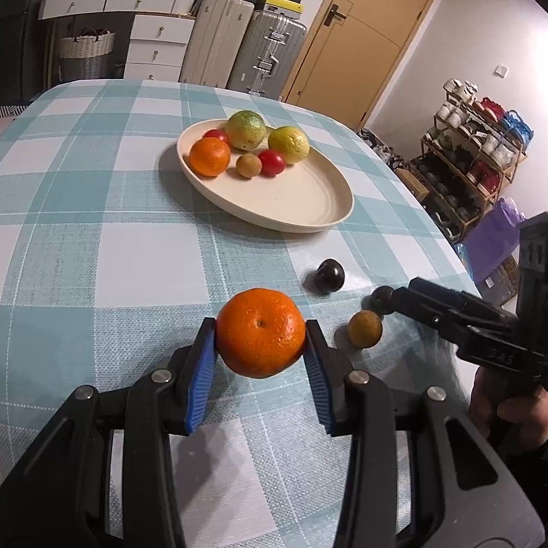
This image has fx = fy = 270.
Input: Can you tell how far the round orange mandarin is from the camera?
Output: Around 104 mm.
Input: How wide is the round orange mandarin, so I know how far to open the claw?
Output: Looks like 38 mm.
